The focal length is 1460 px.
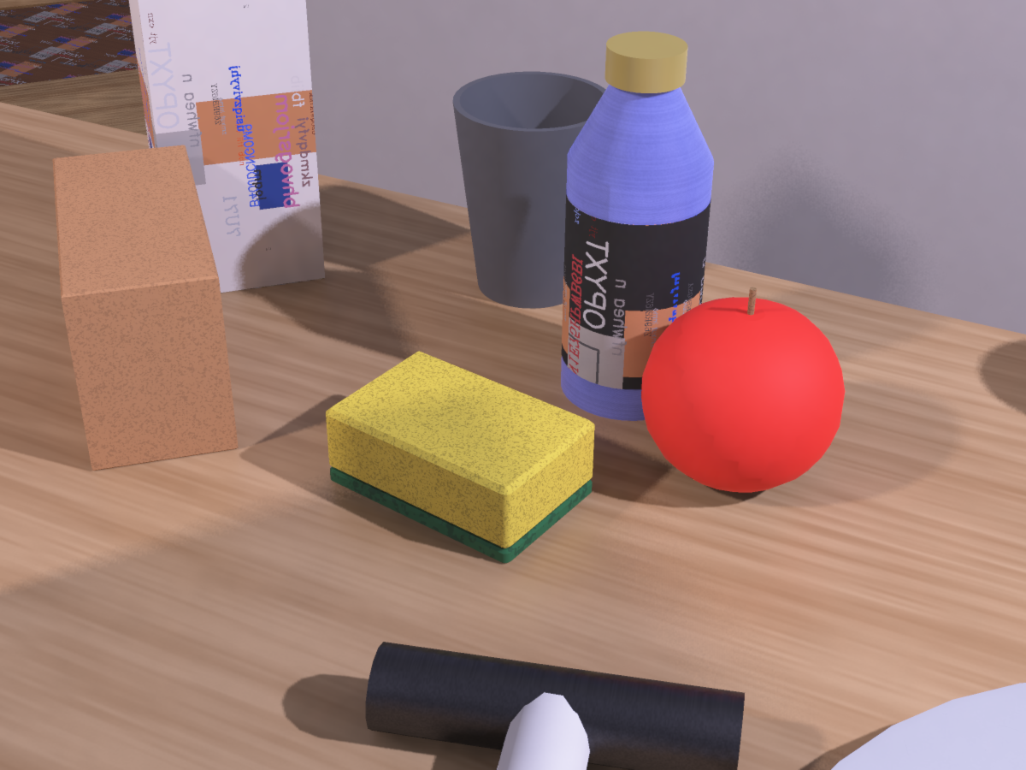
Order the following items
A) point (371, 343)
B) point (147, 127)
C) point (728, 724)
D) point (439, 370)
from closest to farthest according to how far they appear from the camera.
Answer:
point (728, 724) → point (439, 370) → point (371, 343) → point (147, 127)

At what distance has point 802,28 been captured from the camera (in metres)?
0.943

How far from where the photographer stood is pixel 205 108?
632 millimetres

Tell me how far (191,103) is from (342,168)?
1.784 feet

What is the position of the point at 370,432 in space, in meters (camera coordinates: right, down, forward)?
(-0.052, 0.017, 0.529)

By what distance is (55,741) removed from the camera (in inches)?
17.47

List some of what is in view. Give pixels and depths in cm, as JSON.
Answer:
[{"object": "cup", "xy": [520, 178], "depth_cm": 62.8}, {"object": "box", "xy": [142, 307], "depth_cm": 53.1}]

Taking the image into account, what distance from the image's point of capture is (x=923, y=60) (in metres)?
0.918

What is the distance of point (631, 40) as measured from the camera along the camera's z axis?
54.2cm

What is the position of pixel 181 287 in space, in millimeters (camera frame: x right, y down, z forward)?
(-120, -36, 531)

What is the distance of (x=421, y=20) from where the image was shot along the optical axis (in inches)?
42.11

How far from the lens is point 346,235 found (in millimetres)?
732

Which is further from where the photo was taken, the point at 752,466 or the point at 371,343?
the point at 371,343

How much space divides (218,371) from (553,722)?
21.0cm

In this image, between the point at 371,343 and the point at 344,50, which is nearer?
the point at 371,343

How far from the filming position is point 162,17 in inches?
23.87

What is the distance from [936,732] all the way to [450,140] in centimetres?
76.0
